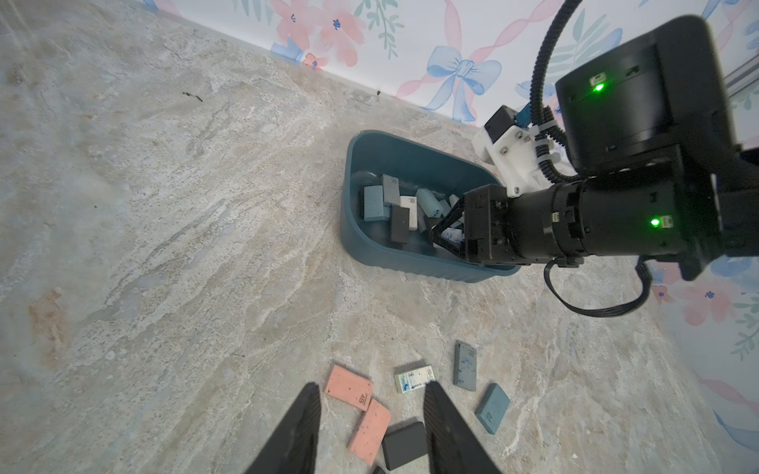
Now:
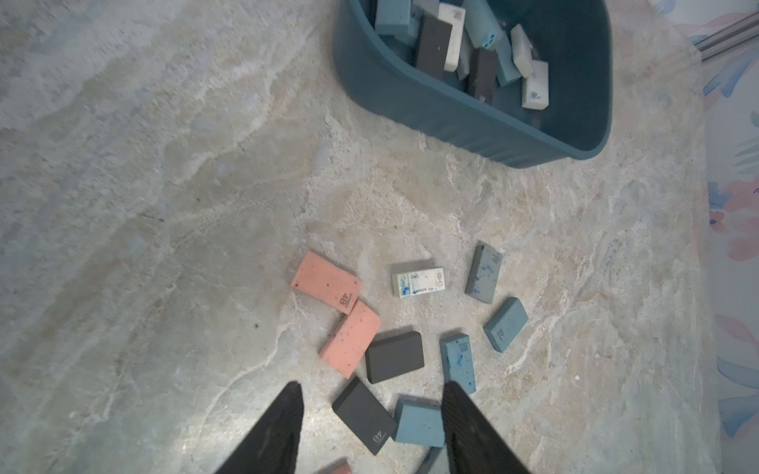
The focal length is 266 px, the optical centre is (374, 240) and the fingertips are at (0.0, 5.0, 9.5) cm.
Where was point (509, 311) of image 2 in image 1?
[492, 395]
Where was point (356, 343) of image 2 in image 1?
[374, 434]
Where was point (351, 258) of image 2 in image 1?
[364, 366]
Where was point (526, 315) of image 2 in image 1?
[507, 397]
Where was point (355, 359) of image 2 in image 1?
[375, 448]
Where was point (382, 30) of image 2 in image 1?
[368, 219]
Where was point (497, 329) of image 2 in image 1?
[485, 413]
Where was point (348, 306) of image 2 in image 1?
[366, 404]
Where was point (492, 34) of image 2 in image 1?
[437, 209]
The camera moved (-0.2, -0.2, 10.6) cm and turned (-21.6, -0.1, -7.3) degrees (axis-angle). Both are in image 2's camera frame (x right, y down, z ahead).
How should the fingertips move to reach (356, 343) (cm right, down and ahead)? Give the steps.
In image 1: (374, 434)
Lens distortion: small, but non-square pixels can throw off triangulation
Depth ≈ 18.4 cm
Right of the camera ≈ -1.2 cm
Down from the camera ≈ 6.7 cm
Offset = (right, down, depth) - fingertips = (-1.2, 6.7, 18.4) - (0.0, 5.0, 9.5) = (-1.2, 1.7, 8.9) cm
Would closing now pinch that exact spot? no
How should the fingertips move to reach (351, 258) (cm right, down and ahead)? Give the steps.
In image 1: (364, 366)
Lens distortion: small
With the camera's turn undone = (364, 366) rotated by (21.6, 0.1, 7.3) degrees = (357, 256)
Shift in x = 357 - 351 = 6 px, too small to triangulate
Depth ≈ 19.6 cm
Right of the camera = (x - centre x) · depth / focal length = (351 - 374) · 19.6 / 266 = -1.7 cm
Down from the camera = (y - centre y) · depth / focal length = (258 - 240) · 19.6 / 266 = 1.3 cm
Offset = (right, down, depth) - fingertips = (-1.7, 1.3, 19.6) - (0.0, 5.0, 9.5) = (-1.7, -3.7, 10.1) cm
Would closing now pinch that exact spot? no
